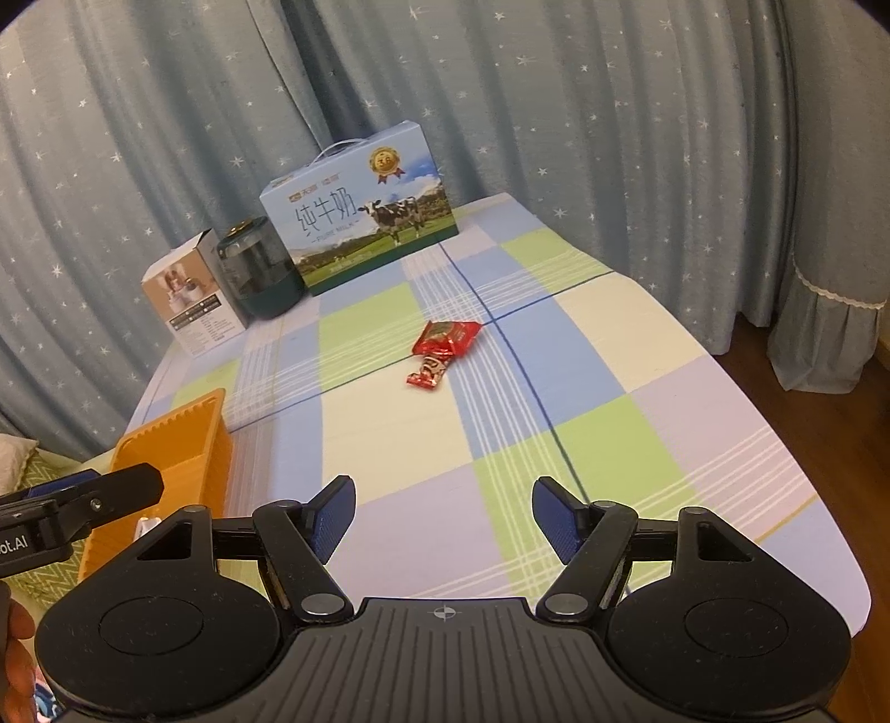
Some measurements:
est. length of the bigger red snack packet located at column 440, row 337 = 0.062 metres.
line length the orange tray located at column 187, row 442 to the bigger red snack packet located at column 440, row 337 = 0.352 metres.
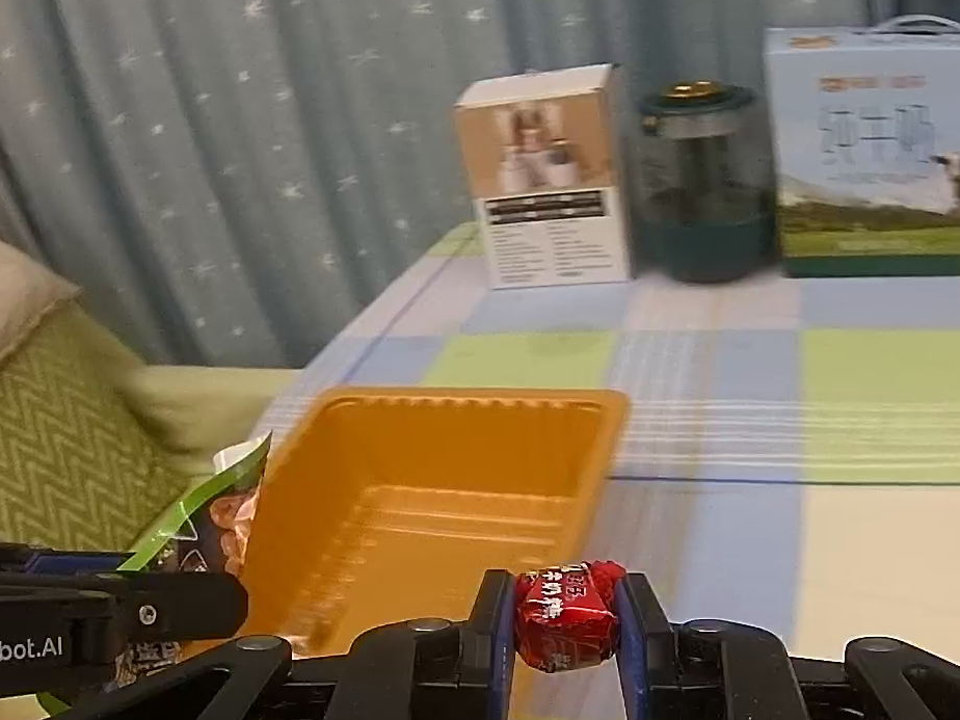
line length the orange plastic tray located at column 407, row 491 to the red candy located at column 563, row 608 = 0.394 metres.
